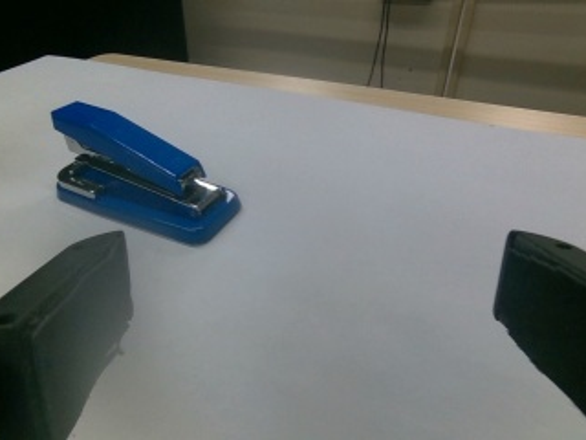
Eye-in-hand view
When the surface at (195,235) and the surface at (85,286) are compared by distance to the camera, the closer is the surface at (85,286).
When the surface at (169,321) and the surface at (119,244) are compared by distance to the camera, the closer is the surface at (119,244).
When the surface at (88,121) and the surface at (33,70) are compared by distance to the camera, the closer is the surface at (88,121).
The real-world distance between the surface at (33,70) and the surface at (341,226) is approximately 19.7 in.
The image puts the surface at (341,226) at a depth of 9.7 in.
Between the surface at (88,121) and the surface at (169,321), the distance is 5.6 in.
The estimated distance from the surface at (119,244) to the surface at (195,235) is 5.9 in.
